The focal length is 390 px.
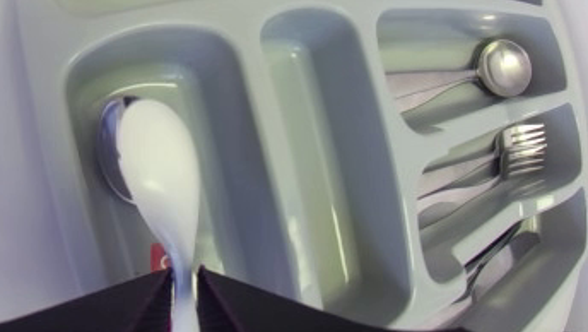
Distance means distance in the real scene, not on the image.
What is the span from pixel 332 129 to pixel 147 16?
0.088 metres

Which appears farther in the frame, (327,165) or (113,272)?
(327,165)

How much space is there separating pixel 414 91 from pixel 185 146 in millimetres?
153

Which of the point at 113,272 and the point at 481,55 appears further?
the point at 481,55

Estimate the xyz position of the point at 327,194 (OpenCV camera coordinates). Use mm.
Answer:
(15, 12, 170)

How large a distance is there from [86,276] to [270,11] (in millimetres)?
107

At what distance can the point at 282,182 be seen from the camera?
127 millimetres

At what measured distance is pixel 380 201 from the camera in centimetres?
15.4

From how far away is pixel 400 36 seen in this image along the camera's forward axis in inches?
8.33

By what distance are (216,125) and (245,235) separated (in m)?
0.042

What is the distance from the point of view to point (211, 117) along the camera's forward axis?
0.471ft

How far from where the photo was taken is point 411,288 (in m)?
0.149

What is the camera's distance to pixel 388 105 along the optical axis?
0.147 metres

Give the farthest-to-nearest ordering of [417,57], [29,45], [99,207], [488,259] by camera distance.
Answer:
1. [488,259]
2. [417,57]
3. [99,207]
4. [29,45]

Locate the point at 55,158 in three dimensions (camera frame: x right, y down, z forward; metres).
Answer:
(-0.069, -0.003, 0.098)

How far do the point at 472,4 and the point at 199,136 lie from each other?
162 mm

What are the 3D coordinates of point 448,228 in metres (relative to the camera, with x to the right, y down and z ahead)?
(0.093, 0.035, 0.215)

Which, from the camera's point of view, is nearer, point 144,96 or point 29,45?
point 29,45

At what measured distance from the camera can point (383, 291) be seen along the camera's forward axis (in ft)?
0.511

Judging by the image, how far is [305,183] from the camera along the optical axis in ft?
0.542

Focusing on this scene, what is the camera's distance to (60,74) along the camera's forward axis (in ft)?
0.326

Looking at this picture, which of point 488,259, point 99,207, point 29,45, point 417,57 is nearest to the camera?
point 29,45

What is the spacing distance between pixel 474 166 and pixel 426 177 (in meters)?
0.054
